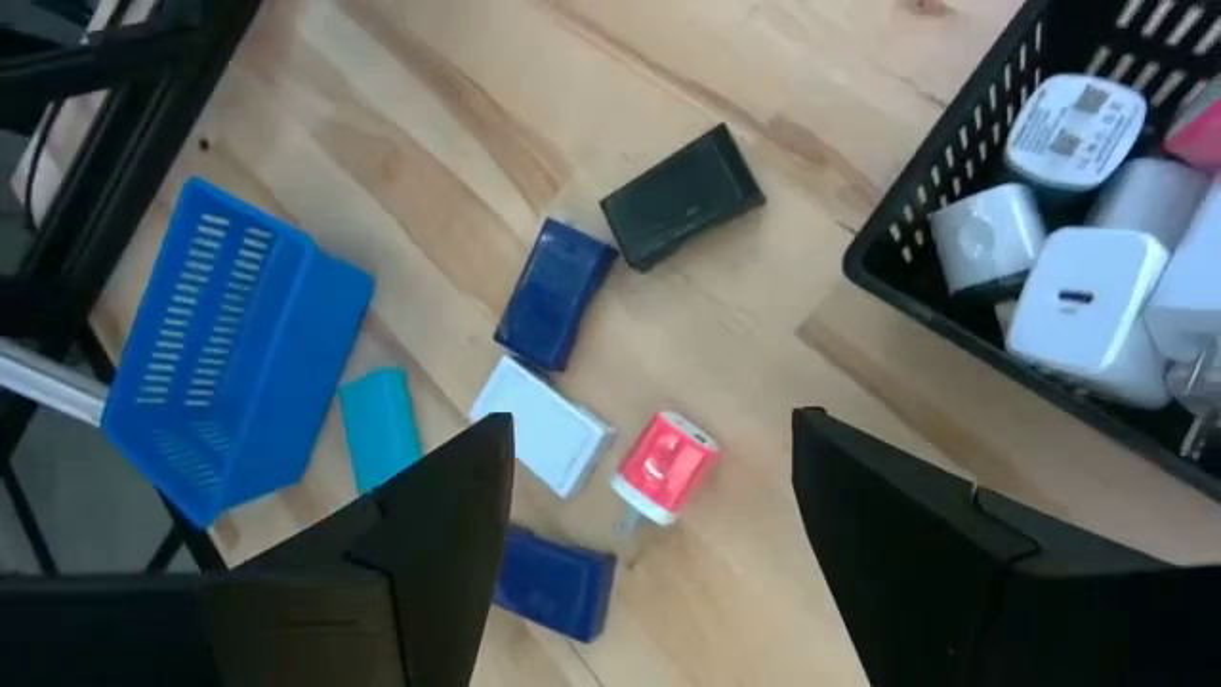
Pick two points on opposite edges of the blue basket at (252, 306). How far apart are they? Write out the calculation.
Real size ≈ 12.1 cm
Edge pixels: (133, 327), (329, 402)
Apparent size = √((329 − 133)² + (402 − 327)²) = 210 px
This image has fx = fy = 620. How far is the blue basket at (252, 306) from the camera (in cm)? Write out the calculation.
Depth = focal length × real size ÷ apparent size = 620 × 12.1 ÷ 210 = 35.7 cm
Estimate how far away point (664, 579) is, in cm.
25.9
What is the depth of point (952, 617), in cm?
6.4
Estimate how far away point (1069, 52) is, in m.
0.19
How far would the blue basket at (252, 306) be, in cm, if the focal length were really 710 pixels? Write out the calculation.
Depth = focal length × real size ÷ apparent size = 710 × 12.1 ÷ 210 = 40.9 cm
